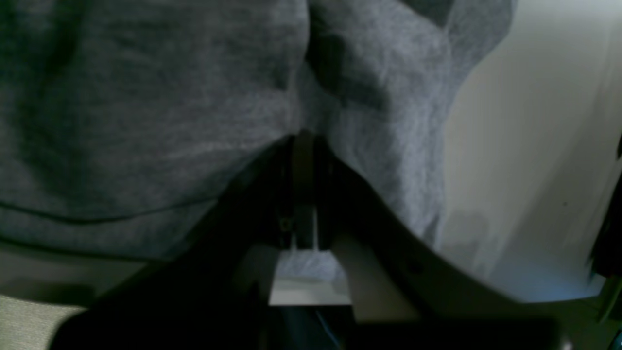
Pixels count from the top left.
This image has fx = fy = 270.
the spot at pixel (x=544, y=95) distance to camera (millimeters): 210
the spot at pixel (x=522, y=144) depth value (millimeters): 217
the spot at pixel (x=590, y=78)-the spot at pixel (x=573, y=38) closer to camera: spot at pixel (x=573, y=38)
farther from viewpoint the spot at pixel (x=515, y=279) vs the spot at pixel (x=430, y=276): spot at pixel (x=515, y=279)
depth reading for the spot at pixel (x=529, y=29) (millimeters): 173
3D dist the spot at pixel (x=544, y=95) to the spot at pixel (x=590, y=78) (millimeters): 81
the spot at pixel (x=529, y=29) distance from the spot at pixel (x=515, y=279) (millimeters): 264
